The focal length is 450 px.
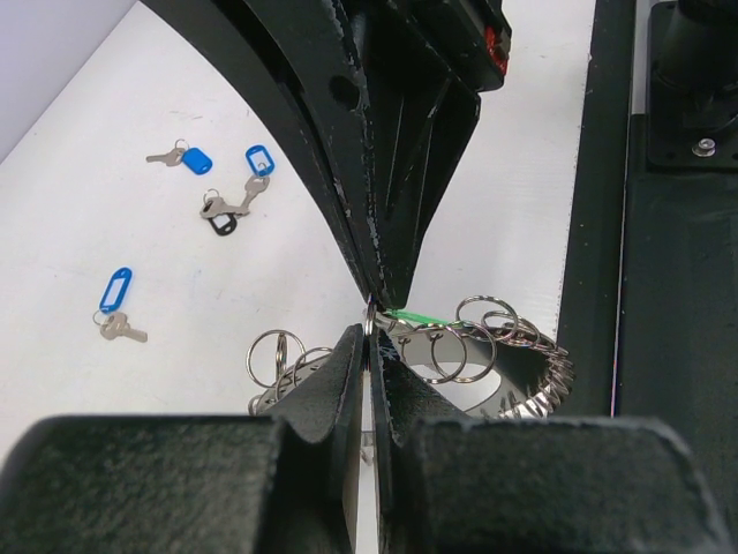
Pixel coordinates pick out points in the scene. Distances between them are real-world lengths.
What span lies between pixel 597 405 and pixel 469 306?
102mm

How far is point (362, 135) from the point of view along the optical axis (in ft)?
0.40

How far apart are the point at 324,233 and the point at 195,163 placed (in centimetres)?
19.0

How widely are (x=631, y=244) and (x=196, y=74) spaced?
53.5cm

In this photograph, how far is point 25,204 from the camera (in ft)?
1.73

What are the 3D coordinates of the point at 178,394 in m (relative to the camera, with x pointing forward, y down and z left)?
(0.347, 0.085, 0.149)

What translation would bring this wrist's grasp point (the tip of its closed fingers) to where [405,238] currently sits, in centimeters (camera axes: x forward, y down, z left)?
(0.9, -3.3, -1.3)

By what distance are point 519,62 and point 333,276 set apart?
0.28 metres

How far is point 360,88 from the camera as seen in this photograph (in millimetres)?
113

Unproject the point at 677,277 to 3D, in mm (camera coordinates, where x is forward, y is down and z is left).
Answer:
(293, -4, -200)

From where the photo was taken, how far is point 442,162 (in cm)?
16.2

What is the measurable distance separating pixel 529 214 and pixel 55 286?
448 mm

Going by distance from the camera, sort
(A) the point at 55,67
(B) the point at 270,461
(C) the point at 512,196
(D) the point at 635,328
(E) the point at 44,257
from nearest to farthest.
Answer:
(B) the point at 270,461 < (D) the point at 635,328 < (C) the point at 512,196 < (E) the point at 44,257 < (A) the point at 55,67

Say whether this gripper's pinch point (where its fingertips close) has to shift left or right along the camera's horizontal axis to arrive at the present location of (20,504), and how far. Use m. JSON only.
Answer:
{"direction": "left", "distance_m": 0.022}

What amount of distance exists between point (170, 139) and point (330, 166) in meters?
0.46

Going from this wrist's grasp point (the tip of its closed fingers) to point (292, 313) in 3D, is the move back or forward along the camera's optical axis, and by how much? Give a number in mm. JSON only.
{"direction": "forward", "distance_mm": 208}

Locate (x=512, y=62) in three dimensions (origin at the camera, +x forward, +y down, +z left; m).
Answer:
(0.434, -0.214, -0.136)

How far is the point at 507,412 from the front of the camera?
180mm

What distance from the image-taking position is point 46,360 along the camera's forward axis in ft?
1.31

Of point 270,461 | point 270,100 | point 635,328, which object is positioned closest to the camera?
point 270,461

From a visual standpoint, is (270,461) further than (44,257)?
No

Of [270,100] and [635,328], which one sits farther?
[635,328]

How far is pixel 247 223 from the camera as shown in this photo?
41.9 cm

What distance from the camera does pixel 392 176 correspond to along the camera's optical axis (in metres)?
0.15

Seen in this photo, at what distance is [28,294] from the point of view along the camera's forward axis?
1.467ft

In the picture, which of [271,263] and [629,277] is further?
[271,263]

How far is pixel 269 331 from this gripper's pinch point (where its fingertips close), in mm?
217
